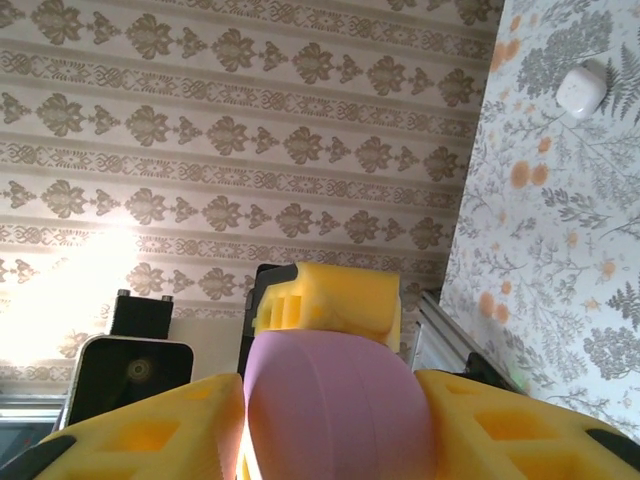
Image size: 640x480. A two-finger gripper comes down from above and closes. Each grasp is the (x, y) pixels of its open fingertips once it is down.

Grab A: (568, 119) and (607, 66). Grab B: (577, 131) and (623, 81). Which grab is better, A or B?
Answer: A

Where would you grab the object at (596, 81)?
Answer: [[566, 118], [606, 65]]

